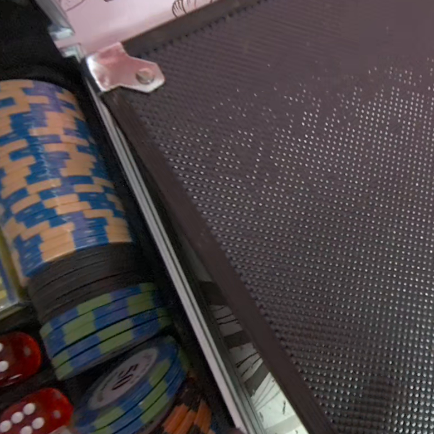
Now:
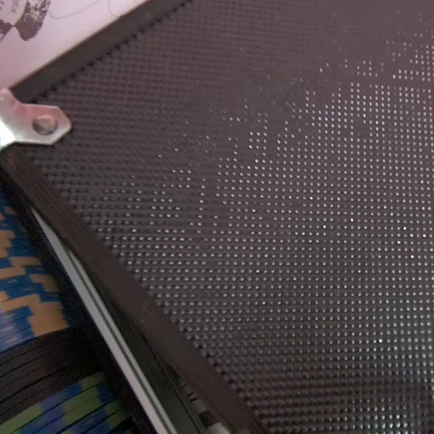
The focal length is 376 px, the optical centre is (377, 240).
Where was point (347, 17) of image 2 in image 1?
[390, 16]
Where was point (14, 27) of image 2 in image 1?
out of view
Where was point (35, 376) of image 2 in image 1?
[106, 273]
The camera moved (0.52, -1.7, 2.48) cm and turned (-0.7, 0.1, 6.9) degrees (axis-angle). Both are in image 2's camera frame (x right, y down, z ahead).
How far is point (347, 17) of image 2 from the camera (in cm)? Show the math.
Same point in image 1: (390, 16)
Lens distortion: small, but non-square pixels can throw off triangulation
Estimated depth: about 13.4 cm
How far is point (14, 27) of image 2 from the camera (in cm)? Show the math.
Same point in image 1: out of view, so can't triangulate
Estimated depth: about 17.1 cm
